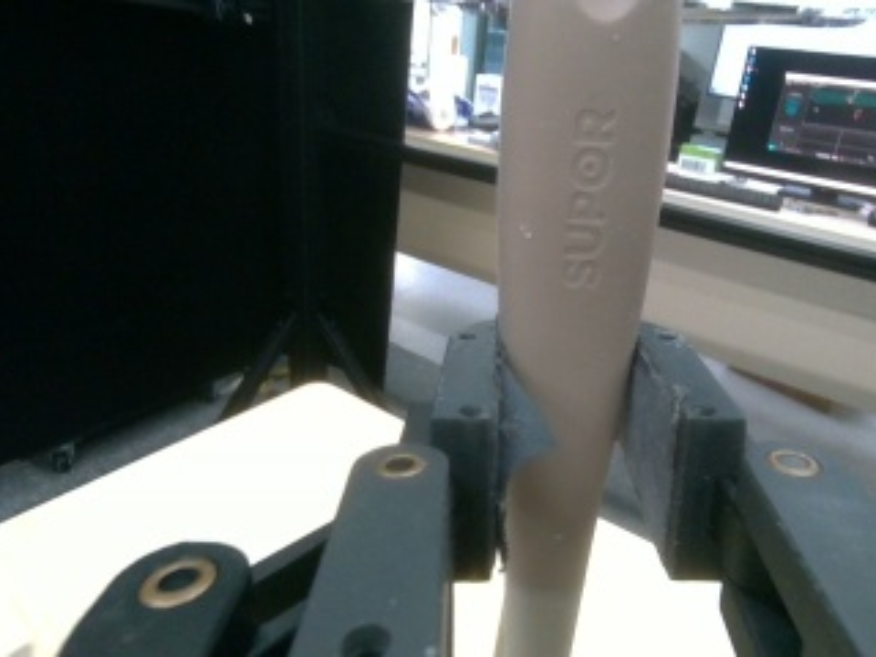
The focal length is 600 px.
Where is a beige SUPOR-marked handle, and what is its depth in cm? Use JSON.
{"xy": [592, 56], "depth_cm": 7.2}
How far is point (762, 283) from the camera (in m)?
1.400
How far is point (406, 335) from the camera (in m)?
2.176
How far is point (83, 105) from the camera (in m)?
1.071
